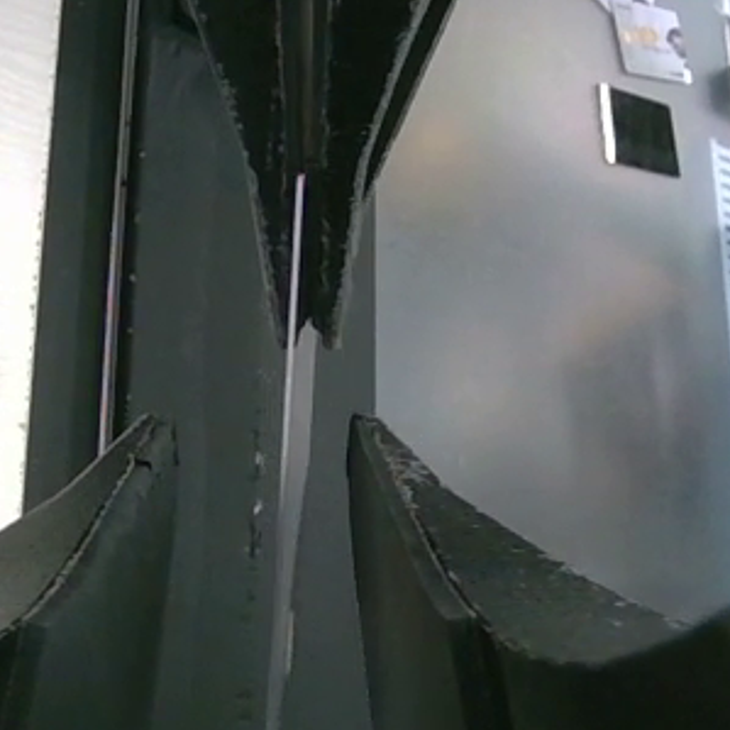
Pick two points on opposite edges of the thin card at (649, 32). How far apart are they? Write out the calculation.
Real size ≈ 5.6 cm
Edges: (644, 5), (659, 79)
Size in pixels = √((659 − 644)² + (79 − 5)²) = 76 px
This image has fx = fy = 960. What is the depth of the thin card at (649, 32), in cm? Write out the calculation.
Depth = focal length × real size / size in pixels = 960 × 5.6 / 76 = 70.7 cm
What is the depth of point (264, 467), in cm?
41.1
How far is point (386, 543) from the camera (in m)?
0.103
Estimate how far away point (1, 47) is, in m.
0.376
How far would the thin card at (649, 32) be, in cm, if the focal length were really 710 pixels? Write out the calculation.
Depth = focal length × real size / size in pixels = 710 × 5.6 / 76 = 52.3 cm
